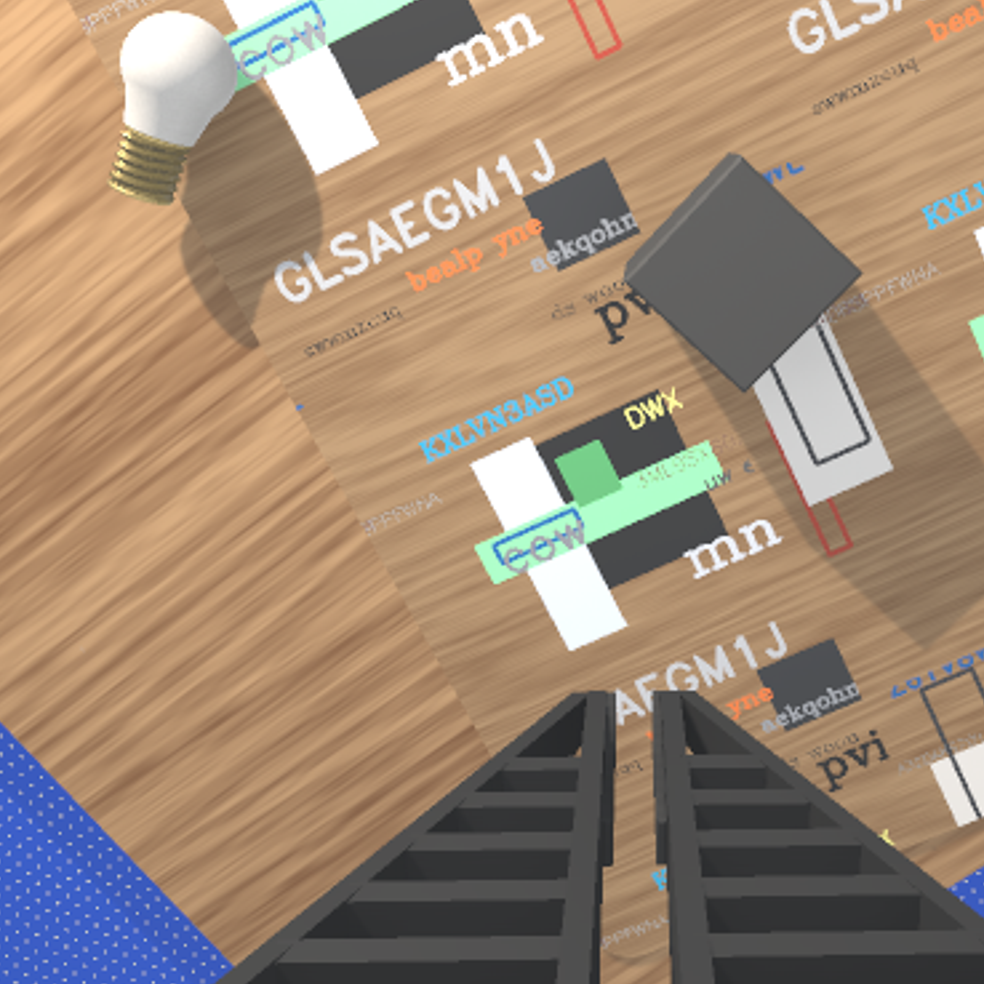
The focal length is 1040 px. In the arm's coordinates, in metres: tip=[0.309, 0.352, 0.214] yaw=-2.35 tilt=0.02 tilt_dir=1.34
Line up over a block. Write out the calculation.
Block: at (740, 270)
Spot straight below the gripper: (645, 350)
Gap right in the image ≈ 0.023 m
Gap up in the image ≈ 0.028 m
Image right, in the arm's axes = (cos(yaw), sin(yaw)) = (cos(-2.35), sin(-2.35)) = (-0.703, -0.711)
Image up, in the arm's axes = (-sin(yaw), cos(yaw)) = (0.711, -0.703)
Move = gap right · image right + gap up · image up = 0.023 · (-0.703, -0.711) + 0.028 · (0.711, -0.703) = (0.004, -0.036) m
Goal = tip + move = (0.309, 0.352) + (0.004, -0.036) = (0.313, 0.316) m
Length of the move = √(0.004² + (-0.036)²) = 0.036 m
Lined up already (within 0.02 m)? 0.036 ≥ 0.02, so no
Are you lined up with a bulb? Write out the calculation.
Bulb: at (169, 100)
Spot straight below the gripper: (645, 350)
Gap right in the image ≈ -0.120 m
Gap up in the image ≈ 0.069 m
Image right, in the arm's axes = (cos(yaw), sin(yaw)) = (cos(-2.35), sin(-2.35)) = (-0.703, -0.711)
Image up, in the arm's axes = (-sin(yaw), cos(yaw)) = (0.711, -0.703)
Move = gap right · image right + gap up · image up = -0.120 · (-0.703, -0.711) + 0.069 · (0.711, -0.703) = (0.133, 0.037) m
Goal = tip + move = (0.309, 0.352) + (0.133, 0.037) = (0.442, 0.389) m
Length of the move = √(0.133² + 0.037²) = 0.138 m
Lined up (within 0.02 m)? 0.138 ≥ 0.02, so no
